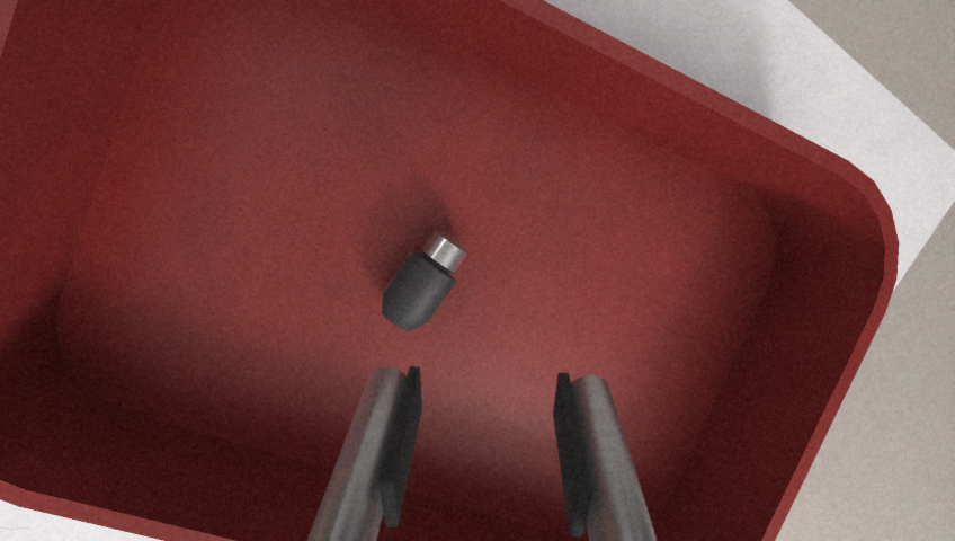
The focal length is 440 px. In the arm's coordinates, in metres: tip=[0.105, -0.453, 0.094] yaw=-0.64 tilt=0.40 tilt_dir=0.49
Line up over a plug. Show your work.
Plug: at (422, 282)
Spot straight below the gripper: (453, 304)
Gap right in the image ≈ -0.014 m
Gap up in the image ≈ 0.014 m
Image right, in the arm's axes = (cos(yaw), sin(yaw)) = (cos(-0.64), sin(-0.64)) = (0.802, -0.597)
Image up, in the arm's axes = (-sin(yaw), cos(yaw)) = (0.597, 0.802)
Move = gap right × image right + gap up × image up = -0.014 × (0.802, -0.597) + 0.014 × (0.597, 0.802) = (-0.003, 0.020) m
Target = tip + move = (0.105, -0.453) + (-0.003, 0.020) = (0.102, -0.433) m
Distance to move = √((-0.003)² + 0.020²) = 0.02022 m
Lined up before the move (within 0.02 m)? 0.02022 ≥ 0.02, so no
